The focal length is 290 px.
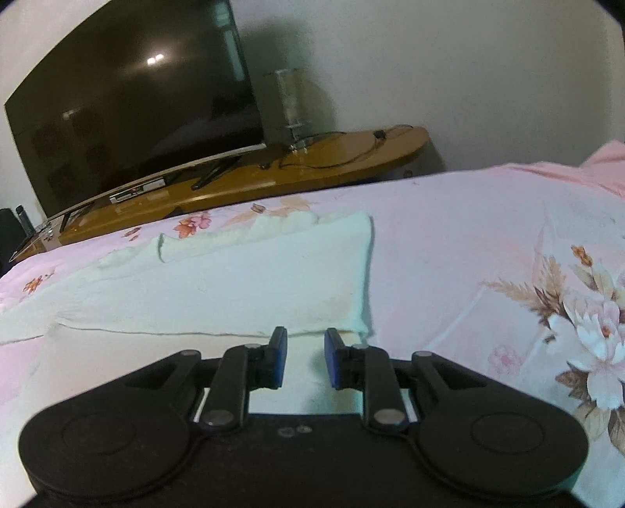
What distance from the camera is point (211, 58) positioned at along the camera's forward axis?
0.62 metres

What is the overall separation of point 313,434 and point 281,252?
9.40 inches

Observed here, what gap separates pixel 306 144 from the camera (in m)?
0.90

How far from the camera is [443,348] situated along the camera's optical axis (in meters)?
0.17

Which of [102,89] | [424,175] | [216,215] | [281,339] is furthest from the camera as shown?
[424,175]

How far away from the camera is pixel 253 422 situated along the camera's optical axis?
0.184 feet

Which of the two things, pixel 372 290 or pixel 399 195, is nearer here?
pixel 372 290

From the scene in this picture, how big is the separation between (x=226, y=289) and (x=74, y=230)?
1.06 m

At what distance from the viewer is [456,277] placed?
0.713 feet

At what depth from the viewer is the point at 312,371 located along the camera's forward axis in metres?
0.18

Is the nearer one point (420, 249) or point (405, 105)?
point (420, 249)

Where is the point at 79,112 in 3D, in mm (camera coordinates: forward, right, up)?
(695, -804, 546)

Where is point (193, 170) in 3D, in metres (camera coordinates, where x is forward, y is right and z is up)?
(0.908, -0.384, 0.327)

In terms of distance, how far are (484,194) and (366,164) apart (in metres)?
0.42

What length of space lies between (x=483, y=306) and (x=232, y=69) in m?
0.80

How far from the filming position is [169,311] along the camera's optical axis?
25.0 centimetres

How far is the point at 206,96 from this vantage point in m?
0.70

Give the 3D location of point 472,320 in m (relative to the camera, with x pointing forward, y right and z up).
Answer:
(0.182, 0.118, -0.039)

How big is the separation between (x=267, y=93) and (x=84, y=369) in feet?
2.90

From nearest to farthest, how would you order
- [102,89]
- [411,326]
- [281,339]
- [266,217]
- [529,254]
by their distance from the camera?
[281,339]
[411,326]
[529,254]
[266,217]
[102,89]

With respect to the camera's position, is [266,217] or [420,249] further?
[266,217]

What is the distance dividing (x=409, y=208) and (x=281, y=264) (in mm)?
157

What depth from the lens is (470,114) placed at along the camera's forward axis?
0.84 meters
